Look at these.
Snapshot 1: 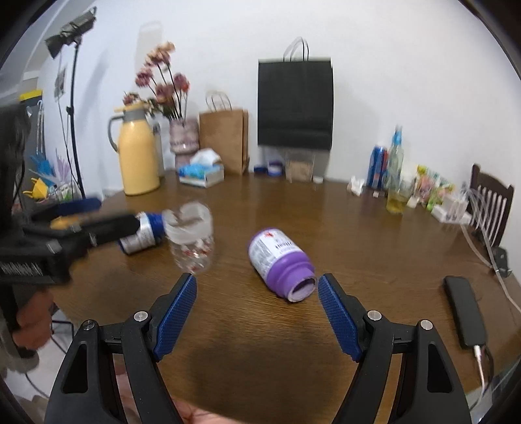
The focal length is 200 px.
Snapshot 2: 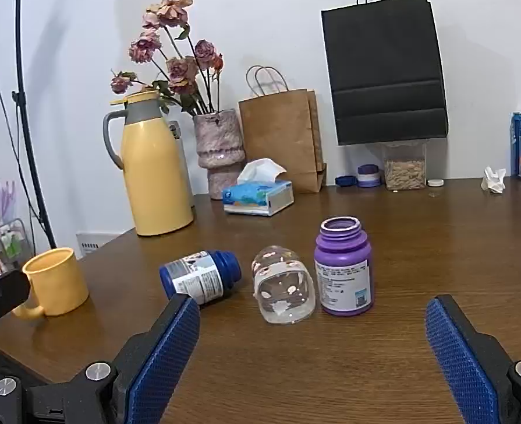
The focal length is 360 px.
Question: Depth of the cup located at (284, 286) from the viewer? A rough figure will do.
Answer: 36 cm

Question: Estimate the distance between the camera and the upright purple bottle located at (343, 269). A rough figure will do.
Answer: 35 cm

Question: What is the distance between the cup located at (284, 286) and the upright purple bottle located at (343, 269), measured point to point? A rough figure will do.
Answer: 6 cm

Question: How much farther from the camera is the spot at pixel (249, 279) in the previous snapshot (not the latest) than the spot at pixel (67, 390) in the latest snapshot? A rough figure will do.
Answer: 21 cm

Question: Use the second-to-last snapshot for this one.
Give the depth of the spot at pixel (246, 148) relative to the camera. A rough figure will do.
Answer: 76 cm

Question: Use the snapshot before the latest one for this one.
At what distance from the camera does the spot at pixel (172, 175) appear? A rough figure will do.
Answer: 79 cm

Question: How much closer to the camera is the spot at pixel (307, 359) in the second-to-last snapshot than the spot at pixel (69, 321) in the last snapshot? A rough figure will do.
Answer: 28 cm

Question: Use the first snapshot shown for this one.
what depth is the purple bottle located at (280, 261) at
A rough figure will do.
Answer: 23 cm

